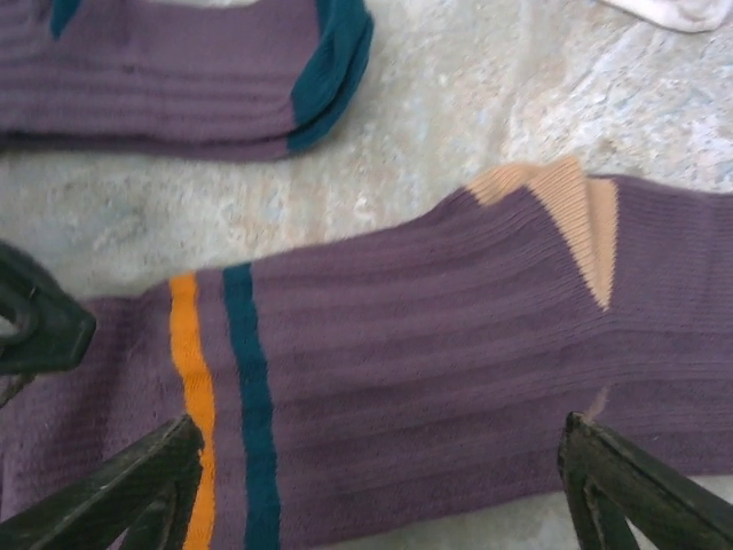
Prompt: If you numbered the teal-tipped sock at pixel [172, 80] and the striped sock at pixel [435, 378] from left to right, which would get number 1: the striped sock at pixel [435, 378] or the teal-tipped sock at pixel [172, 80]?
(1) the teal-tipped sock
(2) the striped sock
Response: (1) the teal-tipped sock

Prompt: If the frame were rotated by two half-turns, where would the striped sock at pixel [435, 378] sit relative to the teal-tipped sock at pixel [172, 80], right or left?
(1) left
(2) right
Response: (2) right

